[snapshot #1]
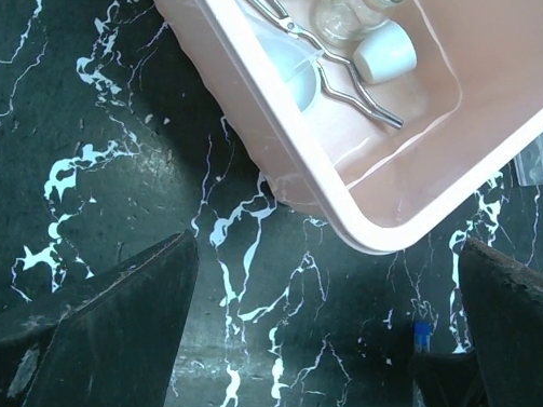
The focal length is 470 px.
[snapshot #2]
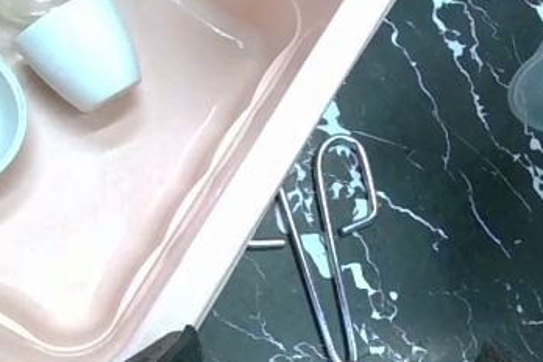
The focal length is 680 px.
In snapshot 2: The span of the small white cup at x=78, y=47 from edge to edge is 4.0 cm.
